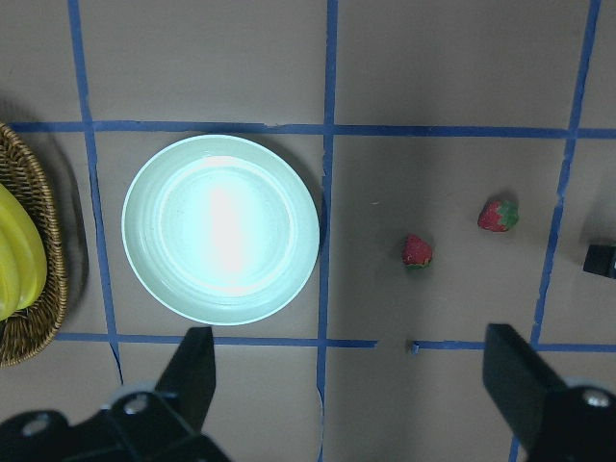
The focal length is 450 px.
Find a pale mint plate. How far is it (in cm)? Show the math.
Location: (221, 221)
Endpoints: (149, 160), (290, 300)
Apparent size = √((290 - 149)² + (300 - 160)²) = 199 px
Real size ≈ 19.6 cm
Distance from the camera = focal length × real size / apparent size = 450 × 19.6 / 199 = 44.3 cm
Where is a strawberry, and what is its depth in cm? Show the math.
Location: (499, 217)
Endpoints: (498, 200), (498, 231)
Apparent size = 231 - 200 = 31 px
Real size ≈ 3.0 cm
Distance from the camera = focal length × real size / apparent size = 450 × 3.0 / 31 = 43.5 cm
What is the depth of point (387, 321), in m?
0.501
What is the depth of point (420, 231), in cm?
47.1
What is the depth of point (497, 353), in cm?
13.5
